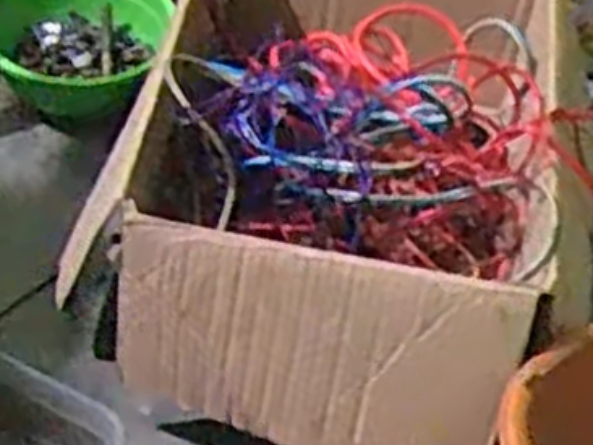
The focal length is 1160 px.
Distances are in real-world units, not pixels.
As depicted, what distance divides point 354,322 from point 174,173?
0.248m

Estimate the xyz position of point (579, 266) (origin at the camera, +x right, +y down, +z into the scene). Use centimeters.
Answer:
(24.7, 3.9, 104.3)

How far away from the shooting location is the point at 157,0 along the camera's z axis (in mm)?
1392

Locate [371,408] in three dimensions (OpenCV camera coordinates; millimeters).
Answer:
(61, 150, 936)

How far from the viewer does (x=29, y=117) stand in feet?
4.242

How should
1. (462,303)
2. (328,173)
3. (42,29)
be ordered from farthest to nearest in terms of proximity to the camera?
(42,29), (328,173), (462,303)

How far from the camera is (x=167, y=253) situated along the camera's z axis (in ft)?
3.034

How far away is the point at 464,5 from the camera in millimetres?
1316

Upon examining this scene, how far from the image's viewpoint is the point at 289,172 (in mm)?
1048

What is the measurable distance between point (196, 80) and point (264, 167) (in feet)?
0.339

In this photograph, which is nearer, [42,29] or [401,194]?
[401,194]

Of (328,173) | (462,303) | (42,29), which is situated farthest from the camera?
(42,29)

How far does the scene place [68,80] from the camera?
50.51 inches

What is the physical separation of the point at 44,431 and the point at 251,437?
0.189m

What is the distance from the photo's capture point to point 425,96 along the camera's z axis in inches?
43.71

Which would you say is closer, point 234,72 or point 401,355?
point 401,355

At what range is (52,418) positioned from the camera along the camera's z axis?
3.273 ft

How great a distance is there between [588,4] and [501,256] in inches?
13.66

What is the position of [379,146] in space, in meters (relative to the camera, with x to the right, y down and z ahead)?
(0.076, -0.069, 1.075)

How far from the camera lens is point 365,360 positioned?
93.1cm

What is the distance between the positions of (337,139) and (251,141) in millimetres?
79

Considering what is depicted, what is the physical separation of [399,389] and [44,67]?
23.30 inches

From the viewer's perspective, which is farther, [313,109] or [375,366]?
[313,109]
